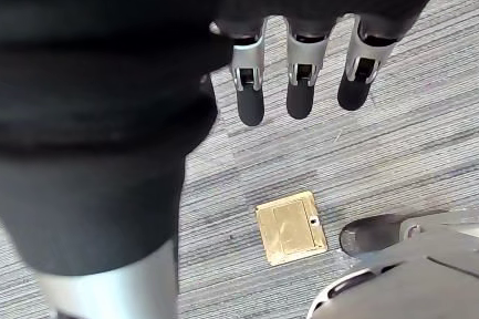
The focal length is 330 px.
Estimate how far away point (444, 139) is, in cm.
56.9
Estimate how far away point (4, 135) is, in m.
0.05
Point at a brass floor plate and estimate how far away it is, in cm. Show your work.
Location: (290, 223)
Opposite edges: (282, 198), (299, 259)
Size in pixels = √((299 − 282)² + (259 − 198)²) = 63 px
Physical size ≈ 11.3 cm
Distance = focal length × physical size ÷ size in pixels = 330 × 11.3 ÷ 63 = 59.2 cm
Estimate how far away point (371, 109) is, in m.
0.60
